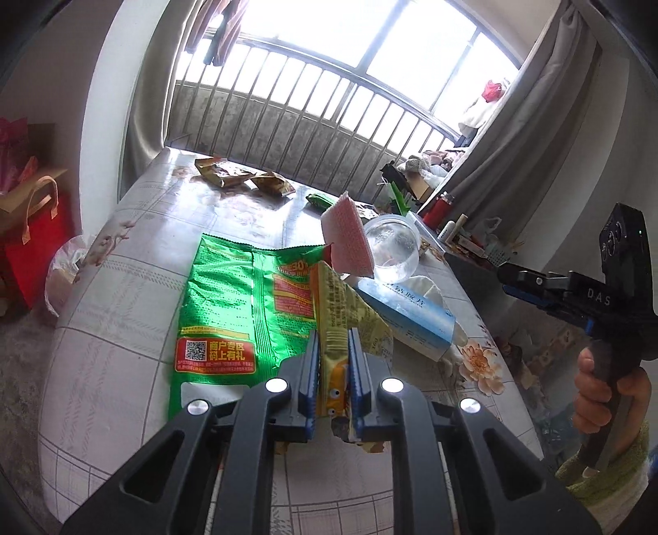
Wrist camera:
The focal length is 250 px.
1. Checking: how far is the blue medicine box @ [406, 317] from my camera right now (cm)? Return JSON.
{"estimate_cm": 26.0}
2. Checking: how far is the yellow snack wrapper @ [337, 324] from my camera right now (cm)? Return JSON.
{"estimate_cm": 11.8}
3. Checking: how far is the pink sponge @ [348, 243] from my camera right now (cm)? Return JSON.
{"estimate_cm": 25.6}
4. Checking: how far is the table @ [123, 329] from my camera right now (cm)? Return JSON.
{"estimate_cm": 15.2}
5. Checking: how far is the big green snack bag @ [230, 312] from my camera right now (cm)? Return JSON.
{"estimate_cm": 20.5}
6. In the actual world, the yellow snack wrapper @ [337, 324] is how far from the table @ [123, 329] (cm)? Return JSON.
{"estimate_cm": 17.5}
